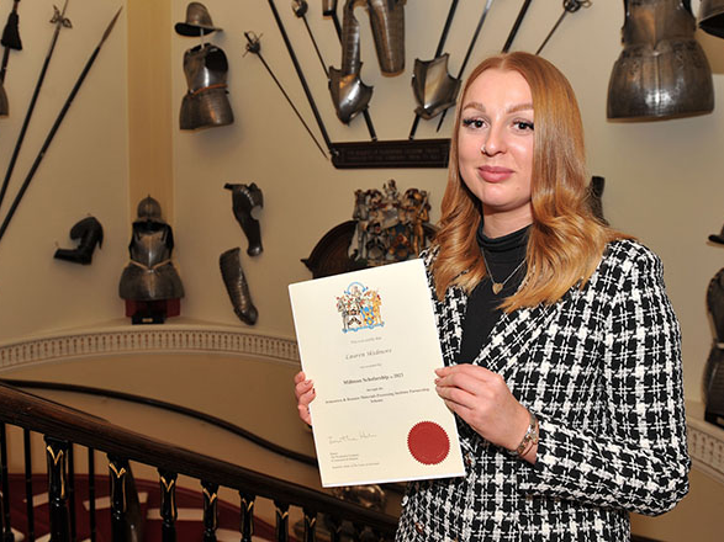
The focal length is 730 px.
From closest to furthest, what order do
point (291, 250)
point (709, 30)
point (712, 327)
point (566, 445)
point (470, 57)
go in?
1. point (566, 445)
2. point (709, 30)
3. point (712, 327)
4. point (470, 57)
5. point (291, 250)

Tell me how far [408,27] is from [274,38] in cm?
112

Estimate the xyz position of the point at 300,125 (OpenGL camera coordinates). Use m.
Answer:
(-0.42, 0.99, -4.91)

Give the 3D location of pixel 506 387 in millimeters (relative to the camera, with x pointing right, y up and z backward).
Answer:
(219, -177, -1112)

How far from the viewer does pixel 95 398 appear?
5189 millimetres

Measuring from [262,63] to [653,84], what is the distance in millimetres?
2900

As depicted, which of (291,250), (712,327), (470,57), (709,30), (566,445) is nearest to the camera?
(566,445)

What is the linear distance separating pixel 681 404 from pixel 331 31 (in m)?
4.01

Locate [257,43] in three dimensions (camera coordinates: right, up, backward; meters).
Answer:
(-0.73, 1.58, -5.02)

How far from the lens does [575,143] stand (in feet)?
4.00

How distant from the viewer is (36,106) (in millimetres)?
5005

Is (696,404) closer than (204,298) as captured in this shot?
Yes

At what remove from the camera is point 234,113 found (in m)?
5.29

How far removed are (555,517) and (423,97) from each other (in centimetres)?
313

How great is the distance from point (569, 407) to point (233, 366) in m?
4.40

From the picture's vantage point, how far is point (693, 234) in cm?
335

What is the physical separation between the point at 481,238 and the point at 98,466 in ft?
15.0

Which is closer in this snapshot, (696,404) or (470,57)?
(696,404)

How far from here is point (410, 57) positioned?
430cm

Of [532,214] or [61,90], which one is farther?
[61,90]

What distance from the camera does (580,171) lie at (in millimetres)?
1218

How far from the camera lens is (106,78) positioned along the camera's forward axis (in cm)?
543

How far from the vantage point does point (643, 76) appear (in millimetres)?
2975
